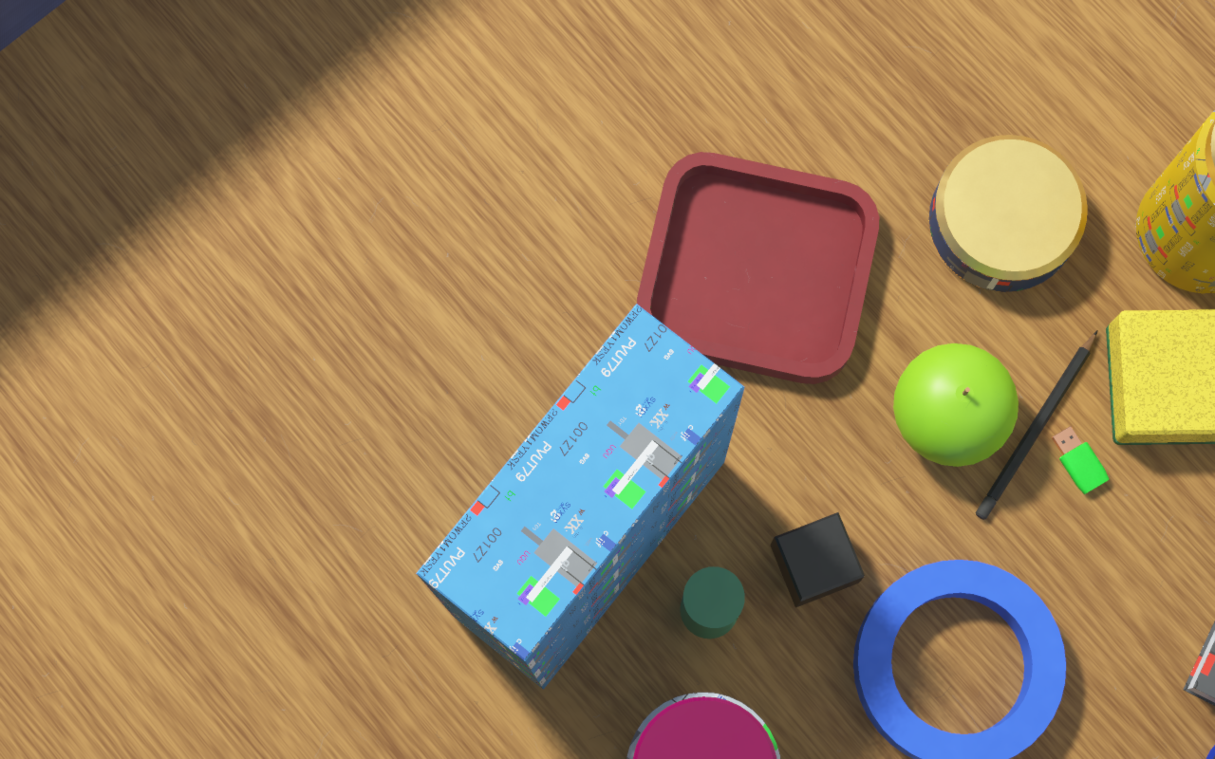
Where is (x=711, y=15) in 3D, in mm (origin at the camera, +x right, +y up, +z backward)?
(61, 214, -1225)

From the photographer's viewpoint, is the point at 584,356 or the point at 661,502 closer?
the point at 661,502

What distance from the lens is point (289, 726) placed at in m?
1.142

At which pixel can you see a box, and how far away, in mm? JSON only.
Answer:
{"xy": [587, 496], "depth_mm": 956}

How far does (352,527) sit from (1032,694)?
38.4cm

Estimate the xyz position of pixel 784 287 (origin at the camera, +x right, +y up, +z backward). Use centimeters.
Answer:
(10.1, 5.2, -118.7)

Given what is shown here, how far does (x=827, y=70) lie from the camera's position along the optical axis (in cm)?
121.8

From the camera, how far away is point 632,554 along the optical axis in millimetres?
1054

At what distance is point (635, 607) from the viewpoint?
115.4 centimetres

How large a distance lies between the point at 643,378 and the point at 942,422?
221mm

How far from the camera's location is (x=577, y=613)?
3.305 ft

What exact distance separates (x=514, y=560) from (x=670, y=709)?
0.117 metres

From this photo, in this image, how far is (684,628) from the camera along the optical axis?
3.776 feet

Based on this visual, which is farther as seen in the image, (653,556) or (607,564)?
(653,556)

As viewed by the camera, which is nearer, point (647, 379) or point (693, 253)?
point (647, 379)

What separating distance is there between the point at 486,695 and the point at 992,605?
28.2cm

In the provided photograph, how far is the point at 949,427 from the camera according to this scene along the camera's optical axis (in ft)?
3.656

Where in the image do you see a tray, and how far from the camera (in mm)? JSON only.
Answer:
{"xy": [760, 265], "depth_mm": 1190}

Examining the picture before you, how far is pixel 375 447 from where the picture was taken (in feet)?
3.851
